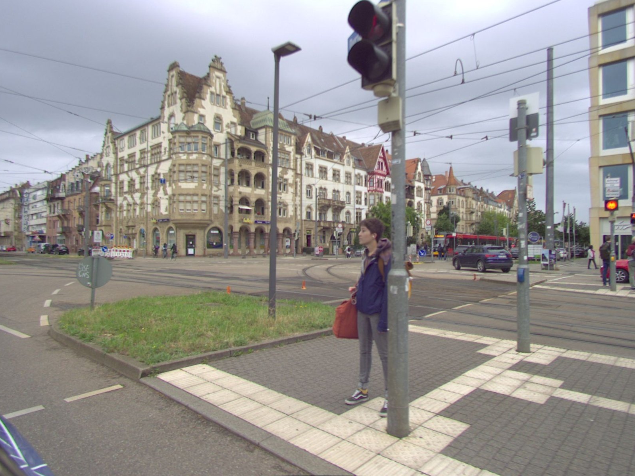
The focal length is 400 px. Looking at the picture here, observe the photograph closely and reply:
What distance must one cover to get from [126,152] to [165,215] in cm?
1661

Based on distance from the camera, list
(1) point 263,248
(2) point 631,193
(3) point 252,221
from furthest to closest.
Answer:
(1) point 263,248, (3) point 252,221, (2) point 631,193

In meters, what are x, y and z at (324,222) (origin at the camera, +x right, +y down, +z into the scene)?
(1.15, -2.60, 67.25)

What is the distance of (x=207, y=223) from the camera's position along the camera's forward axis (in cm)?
4927

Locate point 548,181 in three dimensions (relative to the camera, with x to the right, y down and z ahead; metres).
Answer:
(14.17, -3.39, 24.18)

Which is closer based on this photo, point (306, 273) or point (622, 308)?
point (622, 308)

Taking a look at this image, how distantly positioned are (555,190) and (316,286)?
1759 centimetres

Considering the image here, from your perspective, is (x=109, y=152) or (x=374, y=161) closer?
(x=109, y=152)

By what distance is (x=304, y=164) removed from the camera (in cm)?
6355

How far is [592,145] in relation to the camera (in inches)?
1160

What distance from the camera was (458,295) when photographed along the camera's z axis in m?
12.7

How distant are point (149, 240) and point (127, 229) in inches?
317

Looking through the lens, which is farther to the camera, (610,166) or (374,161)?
(374,161)

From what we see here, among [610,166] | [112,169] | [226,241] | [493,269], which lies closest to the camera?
[493,269]

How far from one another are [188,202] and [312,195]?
22.2 m

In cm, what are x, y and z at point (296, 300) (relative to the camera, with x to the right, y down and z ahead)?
(-60, 173, 1118)

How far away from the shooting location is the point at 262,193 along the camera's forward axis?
54.5 metres

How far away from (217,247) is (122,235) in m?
20.8

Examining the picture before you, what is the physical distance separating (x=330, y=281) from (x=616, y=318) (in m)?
10.9

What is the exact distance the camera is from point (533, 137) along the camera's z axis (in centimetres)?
554

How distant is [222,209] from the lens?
52.1 metres

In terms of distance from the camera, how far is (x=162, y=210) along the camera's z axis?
2084 inches

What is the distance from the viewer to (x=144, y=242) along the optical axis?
49.9 m
